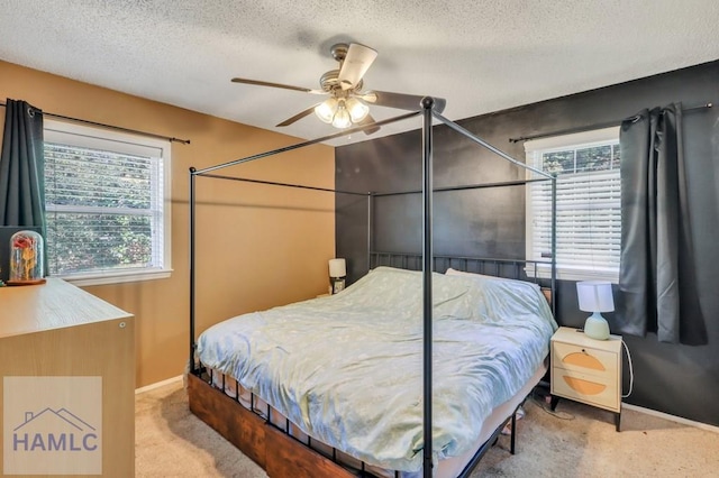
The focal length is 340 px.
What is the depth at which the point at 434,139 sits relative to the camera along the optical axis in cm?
362

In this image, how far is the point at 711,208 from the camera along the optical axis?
228 cm

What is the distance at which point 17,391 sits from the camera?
2.24ft

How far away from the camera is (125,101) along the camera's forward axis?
109 inches

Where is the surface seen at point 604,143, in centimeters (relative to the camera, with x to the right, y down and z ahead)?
(194, -76, 270)

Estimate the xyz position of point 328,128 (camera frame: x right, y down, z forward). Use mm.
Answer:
(-338, -1211, 3736)

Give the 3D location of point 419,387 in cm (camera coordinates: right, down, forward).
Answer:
(27, 66, 151)

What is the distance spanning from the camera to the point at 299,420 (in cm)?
159

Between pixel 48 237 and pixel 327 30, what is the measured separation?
2411 millimetres

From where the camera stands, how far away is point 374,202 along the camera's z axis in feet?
13.7

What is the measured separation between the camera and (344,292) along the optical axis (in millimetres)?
3475

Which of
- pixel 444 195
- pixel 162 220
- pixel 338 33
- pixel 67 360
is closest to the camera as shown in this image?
pixel 67 360

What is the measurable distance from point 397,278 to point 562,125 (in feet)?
6.39

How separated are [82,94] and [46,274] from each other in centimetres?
135

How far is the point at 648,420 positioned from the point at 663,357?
1.49 feet

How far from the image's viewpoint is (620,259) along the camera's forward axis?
8.27 feet

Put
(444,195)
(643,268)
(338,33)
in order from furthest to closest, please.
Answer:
(444,195), (643,268), (338,33)

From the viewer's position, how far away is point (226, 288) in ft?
11.2

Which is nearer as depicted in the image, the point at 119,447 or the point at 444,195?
the point at 119,447

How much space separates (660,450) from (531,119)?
254 cm

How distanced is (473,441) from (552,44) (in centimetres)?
225

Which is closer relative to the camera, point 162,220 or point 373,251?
point 162,220

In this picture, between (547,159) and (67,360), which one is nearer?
(67,360)
